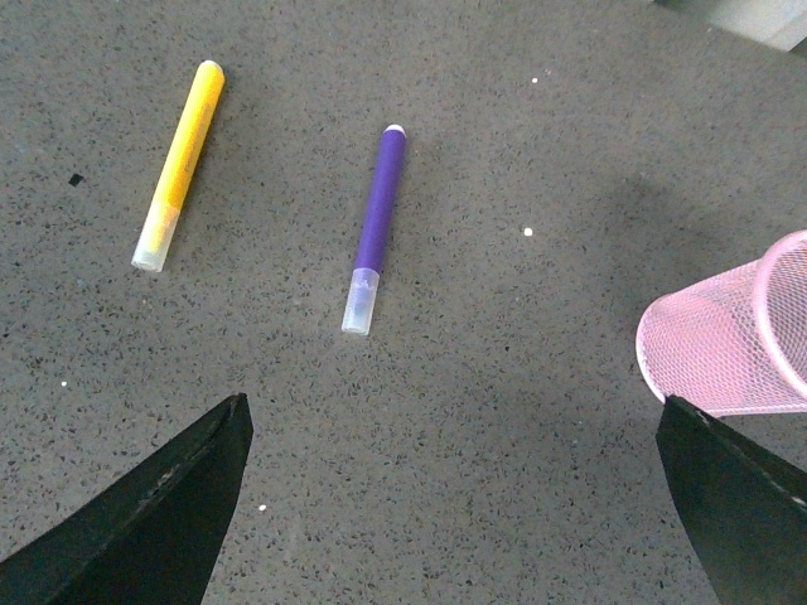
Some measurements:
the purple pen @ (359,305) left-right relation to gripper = left
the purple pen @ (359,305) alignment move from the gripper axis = left 3.2 cm and down 6.7 cm
